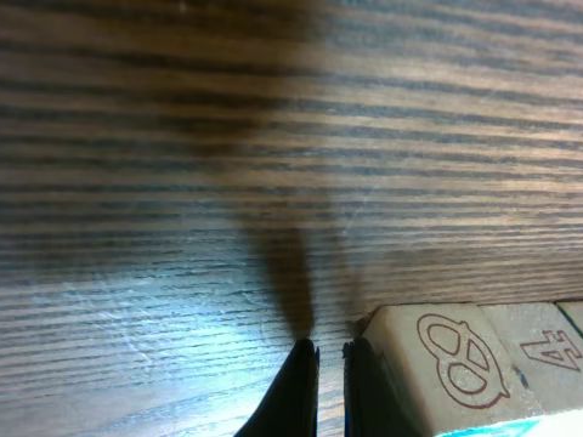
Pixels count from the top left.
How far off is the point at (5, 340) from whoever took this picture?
Approximately 76 mm.

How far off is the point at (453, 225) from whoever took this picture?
Approximately 79 mm.

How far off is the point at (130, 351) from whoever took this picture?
Approximately 86 mm.

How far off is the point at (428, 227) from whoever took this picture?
Approximately 78 mm.

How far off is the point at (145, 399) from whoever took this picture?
Approximately 100 mm.

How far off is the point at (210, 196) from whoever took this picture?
Approximately 64 mm.

